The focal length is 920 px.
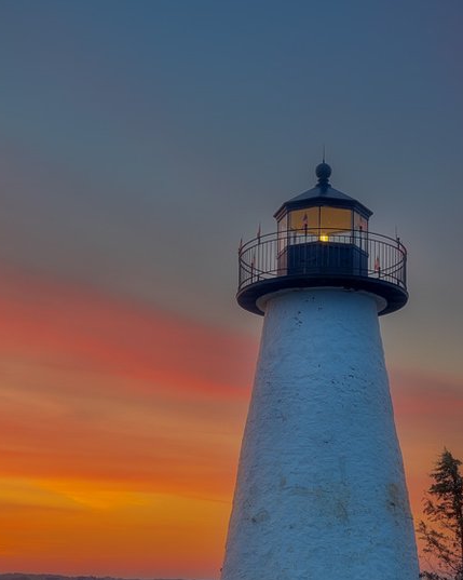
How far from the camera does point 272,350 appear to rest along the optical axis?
30.4m

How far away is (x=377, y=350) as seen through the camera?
3044cm

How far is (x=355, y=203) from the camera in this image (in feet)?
100

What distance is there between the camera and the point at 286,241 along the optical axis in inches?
1211

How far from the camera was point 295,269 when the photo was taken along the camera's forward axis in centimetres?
2996

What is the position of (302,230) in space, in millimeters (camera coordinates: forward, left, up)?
(30518, -2354, 1947)

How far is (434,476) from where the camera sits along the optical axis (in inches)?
1133

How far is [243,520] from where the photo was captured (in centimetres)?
2879

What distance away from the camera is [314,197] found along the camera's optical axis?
30569 mm

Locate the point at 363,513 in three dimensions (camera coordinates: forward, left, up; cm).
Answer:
(2790, -405, -687)

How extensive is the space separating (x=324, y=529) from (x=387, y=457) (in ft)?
11.2

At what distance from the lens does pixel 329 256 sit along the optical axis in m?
29.9

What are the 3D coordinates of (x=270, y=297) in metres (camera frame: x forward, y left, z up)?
(31.01, -1.31, -0.27)
